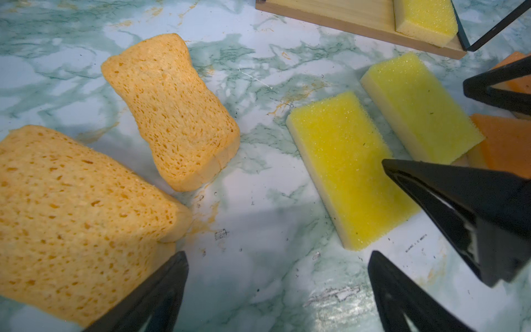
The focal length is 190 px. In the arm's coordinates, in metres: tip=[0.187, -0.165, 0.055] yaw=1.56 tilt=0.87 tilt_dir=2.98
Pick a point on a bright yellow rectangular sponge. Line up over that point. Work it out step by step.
Bright yellow rectangular sponge: at (343, 149)
Spot straight below the gripper: (263, 253)
Gap right in the image ≈ 0.063 m
Gap up in the image ≈ 0.076 m
Image right, in the arm's axes = (cos(yaw), sin(yaw)) = (cos(1.56), sin(1.56)) = (0.011, 1.000)
Image up, in the arm's axes = (-sin(yaw), cos(yaw)) = (-1.000, 0.011)
Move = gap right × image right + gap up × image up = 0.063 × (0.011, 1.000) + 0.076 × (-1.000, 0.011) = (-0.075, 0.064) m
Target = tip + move = (0.187, -0.165) + (-0.075, 0.064) = (0.112, -0.101) m
Distance to move = √((-0.075)² + 0.064²) = 0.099 m
Lined up to begin with (within 0.02 m)? 0.099 ≥ 0.02, so no
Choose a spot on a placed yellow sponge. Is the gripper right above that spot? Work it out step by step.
Placed yellow sponge: at (424, 18)
Spot straight below the gripper: (263, 253)
Gap right in the image ≈ 0.187 m
Gap up in the image ≈ 0.241 m
Image right, in the arm's axes = (cos(yaw), sin(yaw)) = (cos(1.56), sin(1.56)) = (0.011, 1.000)
Image up, in the arm's axes = (-sin(yaw), cos(yaw)) = (-1.000, 0.011)
Move = gap right × image right + gap up × image up = 0.187 × (0.011, 1.000) + 0.241 × (-1.000, 0.011) = (-0.239, 0.190) m
Target = tip + move = (0.187, -0.165) + (-0.239, 0.190) = (-0.052, 0.025) m
Distance to move = √((-0.239)² + 0.190²) = 0.305 m
Lined up (within 0.02 m)? 0.305 ≥ 0.02, so no
